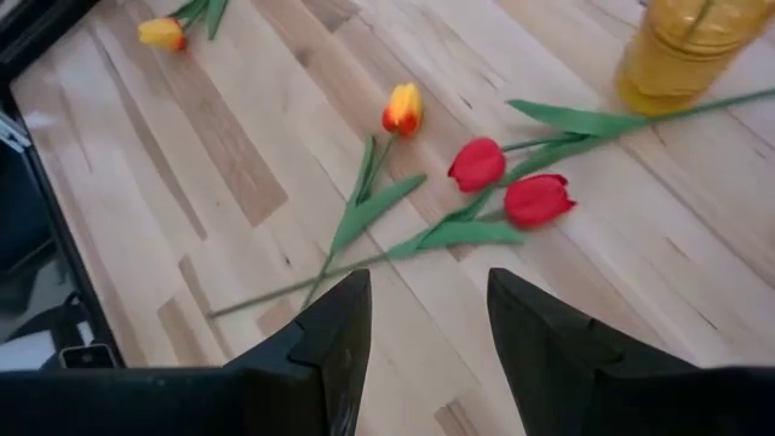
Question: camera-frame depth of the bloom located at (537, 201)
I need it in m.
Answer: 0.286 m

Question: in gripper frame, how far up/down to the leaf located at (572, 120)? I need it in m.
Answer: up 0.021 m

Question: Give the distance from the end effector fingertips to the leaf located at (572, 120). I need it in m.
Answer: 0.251 m

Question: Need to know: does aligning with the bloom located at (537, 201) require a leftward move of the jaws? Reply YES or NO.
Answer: NO

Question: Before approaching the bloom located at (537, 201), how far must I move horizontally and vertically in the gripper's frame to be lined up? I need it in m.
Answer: right 0.094 m; down 0.033 m

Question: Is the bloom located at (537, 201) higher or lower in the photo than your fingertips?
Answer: higher

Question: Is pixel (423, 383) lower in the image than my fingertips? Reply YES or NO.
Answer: YES

